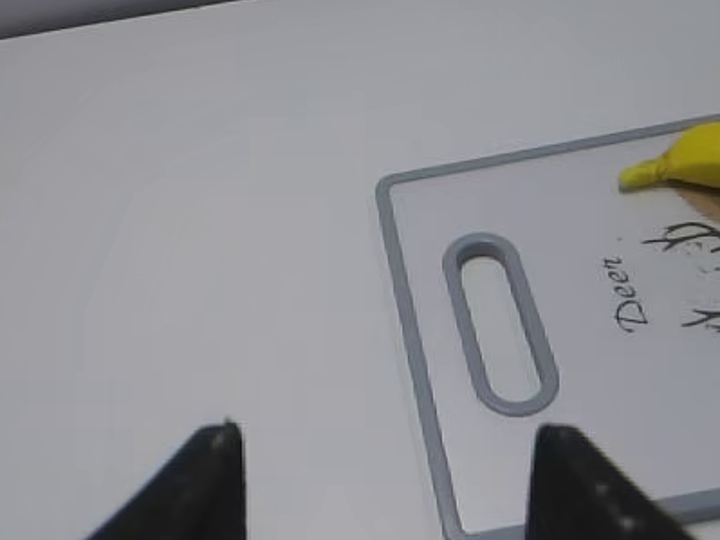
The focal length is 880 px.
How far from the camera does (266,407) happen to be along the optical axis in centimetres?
43.3

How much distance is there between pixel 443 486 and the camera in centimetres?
38.7

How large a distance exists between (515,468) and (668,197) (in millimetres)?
180

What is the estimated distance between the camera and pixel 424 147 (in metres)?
0.534

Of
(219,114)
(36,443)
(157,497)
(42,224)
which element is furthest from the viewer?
(219,114)

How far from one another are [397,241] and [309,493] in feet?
0.490

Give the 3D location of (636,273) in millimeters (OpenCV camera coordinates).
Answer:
(138, 2, 443)

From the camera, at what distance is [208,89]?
0.604 m

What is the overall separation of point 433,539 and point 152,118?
0.349 meters

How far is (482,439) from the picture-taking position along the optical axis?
0.399m

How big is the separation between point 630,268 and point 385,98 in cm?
20.5

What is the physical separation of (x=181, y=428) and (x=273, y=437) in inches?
1.84

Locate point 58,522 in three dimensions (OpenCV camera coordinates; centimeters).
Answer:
(-13.7, 11.5, 40.9)

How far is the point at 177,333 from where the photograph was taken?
0.471m

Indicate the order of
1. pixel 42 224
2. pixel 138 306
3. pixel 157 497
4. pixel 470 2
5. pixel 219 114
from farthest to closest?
pixel 470 2, pixel 219 114, pixel 42 224, pixel 138 306, pixel 157 497

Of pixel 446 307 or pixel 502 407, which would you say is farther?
pixel 446 307

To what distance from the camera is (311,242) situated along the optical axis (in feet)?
1.630

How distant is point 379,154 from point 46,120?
0.241m

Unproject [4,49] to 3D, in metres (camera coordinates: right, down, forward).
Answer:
(-0.268, -0.166, 0.673)

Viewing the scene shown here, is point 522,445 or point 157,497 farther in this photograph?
point 522,445

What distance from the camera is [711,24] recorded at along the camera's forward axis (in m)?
0.568

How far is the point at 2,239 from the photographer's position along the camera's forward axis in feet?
1.764

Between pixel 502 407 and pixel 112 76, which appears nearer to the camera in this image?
pixel 502 407
